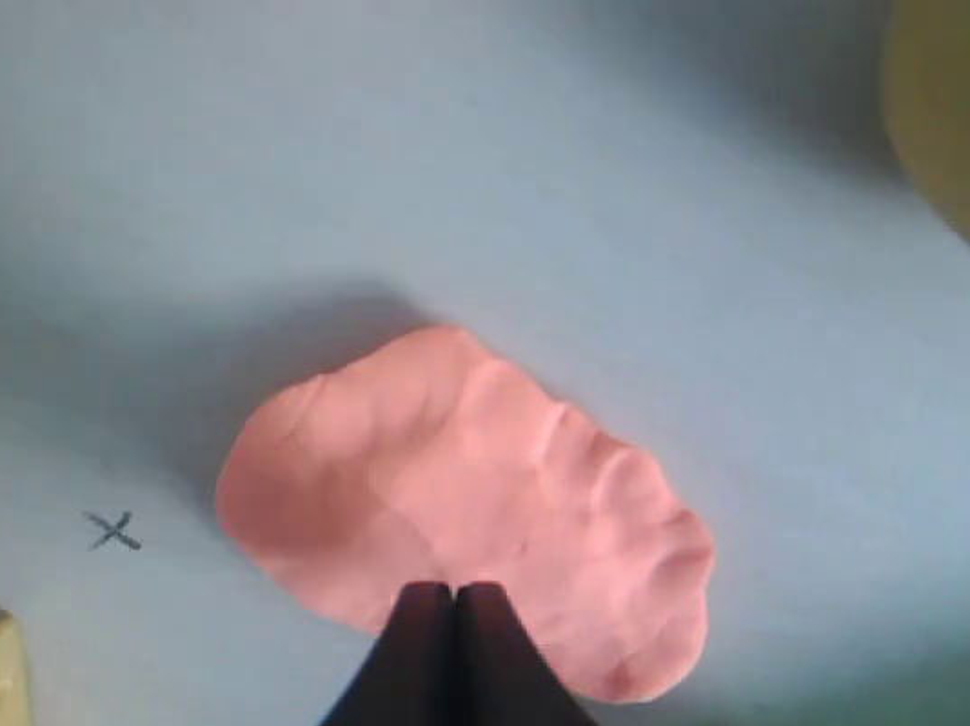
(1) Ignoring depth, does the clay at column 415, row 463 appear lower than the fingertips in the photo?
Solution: No.
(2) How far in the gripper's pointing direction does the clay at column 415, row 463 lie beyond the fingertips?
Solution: Close to 25 mm.
